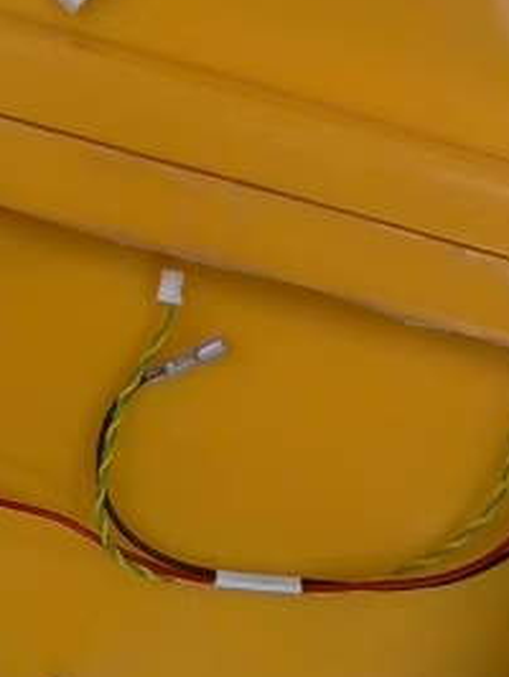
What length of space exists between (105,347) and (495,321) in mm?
102

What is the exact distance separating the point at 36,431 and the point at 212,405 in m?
0.05

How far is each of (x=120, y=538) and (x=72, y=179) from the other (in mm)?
118

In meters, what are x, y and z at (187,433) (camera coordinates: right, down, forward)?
(-0.018, 0.025, 0.261)

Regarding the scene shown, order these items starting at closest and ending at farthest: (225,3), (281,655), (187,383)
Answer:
(225,3), (187,383), (281,655)

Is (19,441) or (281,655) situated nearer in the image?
(19,441)

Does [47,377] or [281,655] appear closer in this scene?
[47,377]

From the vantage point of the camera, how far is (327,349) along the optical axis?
260 millimetres

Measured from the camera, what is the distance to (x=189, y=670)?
0.909 ft

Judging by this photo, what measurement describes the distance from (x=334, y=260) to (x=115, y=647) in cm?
13.9

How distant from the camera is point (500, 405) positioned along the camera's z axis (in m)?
0.27

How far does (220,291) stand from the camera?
0.25m

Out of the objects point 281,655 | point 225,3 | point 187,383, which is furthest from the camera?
point 281,655

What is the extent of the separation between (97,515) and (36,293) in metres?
0.06

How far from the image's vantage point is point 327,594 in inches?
10.89

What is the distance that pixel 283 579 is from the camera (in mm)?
272

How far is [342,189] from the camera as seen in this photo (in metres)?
0.19

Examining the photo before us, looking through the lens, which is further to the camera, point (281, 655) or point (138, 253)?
point (281, 655)

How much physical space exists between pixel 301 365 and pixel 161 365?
0.118 ft

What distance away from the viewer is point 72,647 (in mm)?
271

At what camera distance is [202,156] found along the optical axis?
0.18 meters

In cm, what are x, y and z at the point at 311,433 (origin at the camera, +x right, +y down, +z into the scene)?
(1.5, 2.5, 26.5)

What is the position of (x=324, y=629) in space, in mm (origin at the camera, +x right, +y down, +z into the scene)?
(19, 79, 279)
